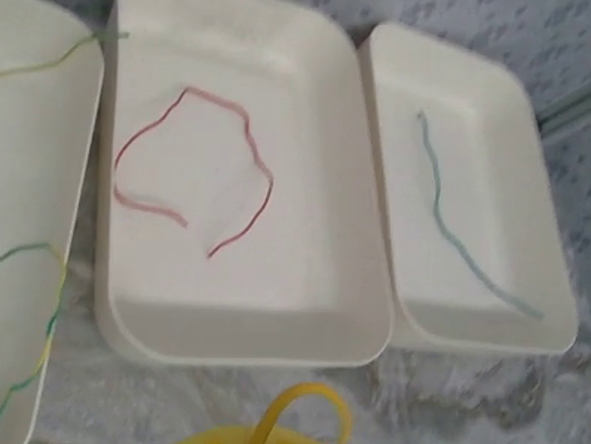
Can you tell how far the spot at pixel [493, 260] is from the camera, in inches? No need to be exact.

29 inches

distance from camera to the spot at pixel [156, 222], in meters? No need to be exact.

0.51 meters

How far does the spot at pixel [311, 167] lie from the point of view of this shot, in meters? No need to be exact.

0.63 meters

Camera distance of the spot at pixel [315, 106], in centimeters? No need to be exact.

65 centimeters

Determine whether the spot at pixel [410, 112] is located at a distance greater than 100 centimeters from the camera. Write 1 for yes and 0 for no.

0

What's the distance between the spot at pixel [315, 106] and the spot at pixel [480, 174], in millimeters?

263 millimeters

